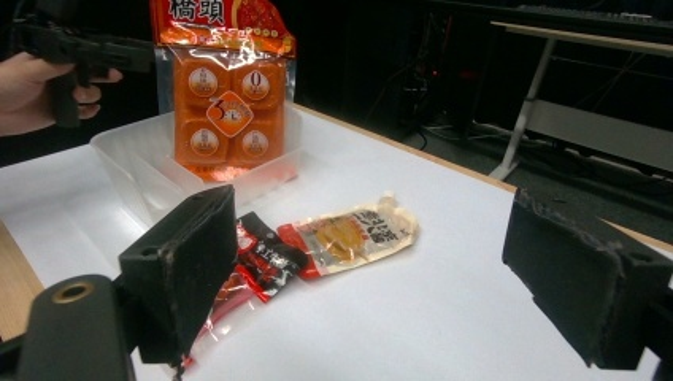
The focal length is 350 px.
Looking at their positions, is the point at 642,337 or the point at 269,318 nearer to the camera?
the point at 642,337

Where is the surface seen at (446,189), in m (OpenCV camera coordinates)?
(0.163, 0.000, 0.506)

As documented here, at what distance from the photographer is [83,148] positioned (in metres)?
0.560

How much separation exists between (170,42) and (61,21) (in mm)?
110

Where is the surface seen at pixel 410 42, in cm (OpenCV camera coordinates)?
(34.8, -69.1, 160.8)

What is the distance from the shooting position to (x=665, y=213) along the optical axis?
1.562m

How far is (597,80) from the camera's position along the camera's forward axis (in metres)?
1.537

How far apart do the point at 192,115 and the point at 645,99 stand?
1870mm

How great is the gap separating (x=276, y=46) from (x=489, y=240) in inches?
14.78

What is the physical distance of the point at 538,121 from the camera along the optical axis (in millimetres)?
1617

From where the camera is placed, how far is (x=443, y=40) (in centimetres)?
199.7

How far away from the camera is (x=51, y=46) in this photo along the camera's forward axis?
34.3 centimetres

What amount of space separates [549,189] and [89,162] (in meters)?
1.844

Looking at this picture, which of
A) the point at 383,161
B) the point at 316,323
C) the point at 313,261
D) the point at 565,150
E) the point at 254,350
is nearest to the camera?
the point at 254,350

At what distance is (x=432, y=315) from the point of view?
328 mm

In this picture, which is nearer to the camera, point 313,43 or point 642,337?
point 642,337

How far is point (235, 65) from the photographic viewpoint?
459 mm
